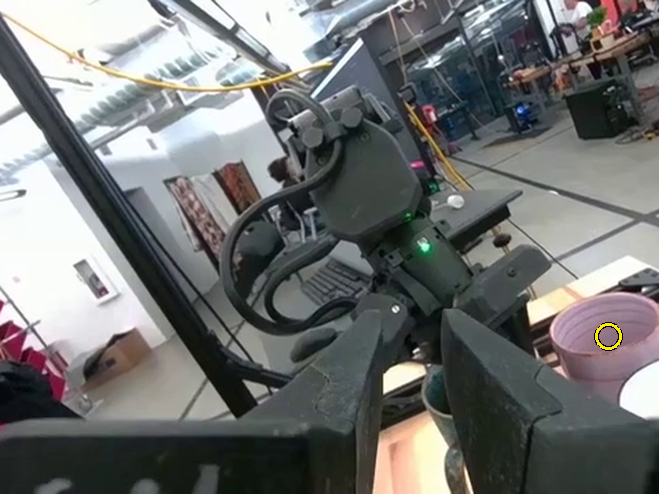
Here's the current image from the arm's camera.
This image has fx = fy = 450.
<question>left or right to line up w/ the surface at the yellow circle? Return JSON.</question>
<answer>{"value": "right"}</answer>
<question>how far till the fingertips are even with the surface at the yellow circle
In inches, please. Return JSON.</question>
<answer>{"value_in": 9.5}</answer>
